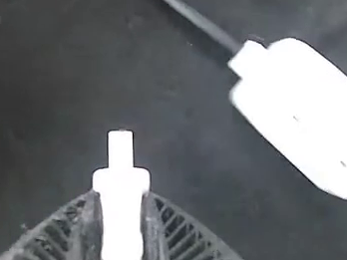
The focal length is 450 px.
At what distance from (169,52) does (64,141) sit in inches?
1.96

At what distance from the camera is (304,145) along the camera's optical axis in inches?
6.09

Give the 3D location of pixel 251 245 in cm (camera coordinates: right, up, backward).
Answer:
(3.0, -4.4, -17.2)

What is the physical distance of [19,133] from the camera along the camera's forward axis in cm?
15.9

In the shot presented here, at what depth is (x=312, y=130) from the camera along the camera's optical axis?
0.15m

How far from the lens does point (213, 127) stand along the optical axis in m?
0.17

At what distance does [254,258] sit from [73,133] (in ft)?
0.27

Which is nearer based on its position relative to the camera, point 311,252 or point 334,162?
point 334,162

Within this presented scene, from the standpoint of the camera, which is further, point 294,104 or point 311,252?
point 311,252

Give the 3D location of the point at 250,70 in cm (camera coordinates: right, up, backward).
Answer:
(2.6, 2.0, -15.5)

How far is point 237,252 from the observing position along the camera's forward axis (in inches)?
6.75

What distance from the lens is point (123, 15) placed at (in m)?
0.16

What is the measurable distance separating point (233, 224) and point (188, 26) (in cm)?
7.5

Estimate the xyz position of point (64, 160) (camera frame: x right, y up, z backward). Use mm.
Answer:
(-39, -11, -161)

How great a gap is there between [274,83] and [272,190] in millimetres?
43

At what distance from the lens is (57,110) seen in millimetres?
160

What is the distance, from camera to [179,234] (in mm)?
110

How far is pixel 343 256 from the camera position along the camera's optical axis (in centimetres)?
17.7

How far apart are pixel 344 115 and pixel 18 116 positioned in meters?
0.11

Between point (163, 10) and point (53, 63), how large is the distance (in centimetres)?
4.3
